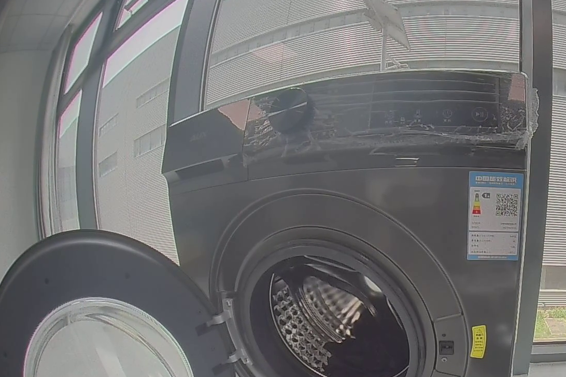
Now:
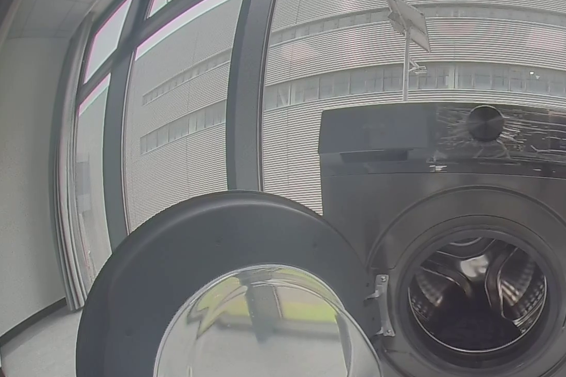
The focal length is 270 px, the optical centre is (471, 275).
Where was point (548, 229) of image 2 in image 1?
[386, 240]
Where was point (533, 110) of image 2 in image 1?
[351, 80]
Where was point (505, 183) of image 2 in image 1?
[321, 183]
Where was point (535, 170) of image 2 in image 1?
[355, 160]
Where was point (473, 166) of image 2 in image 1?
[284, 167]
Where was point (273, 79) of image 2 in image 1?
[212, 86]
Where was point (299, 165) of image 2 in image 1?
hidden
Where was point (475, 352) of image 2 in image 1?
out of view
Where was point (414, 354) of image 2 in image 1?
out of view
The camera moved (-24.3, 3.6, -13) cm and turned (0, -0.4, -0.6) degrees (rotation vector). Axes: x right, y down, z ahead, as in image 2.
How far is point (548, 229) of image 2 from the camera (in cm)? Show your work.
Same point in image 1: (386, 240)
Lens distortion: small
Corrected for the turn = (386, 240) rotated by (0, 0.4, 0.6) degrees = (388, 239)
Parallax in x = 388 − 548 = -160 px
Pixels from centre = 388 − 471 = -83 px
Depth = (focal length × move right − pixels from centre × move ahead) / parallax = (270 × (-24.3) − (-83) × (-13)) / (-160) = (-6561 − 1079) / (-160) = -7640 / (-160) = 47.8 cm
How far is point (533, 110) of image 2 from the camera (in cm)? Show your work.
Same point in image 1: (351, 80)
Lens distortion: too large to triangulate
Depth by eye ≈ 40.4 cm
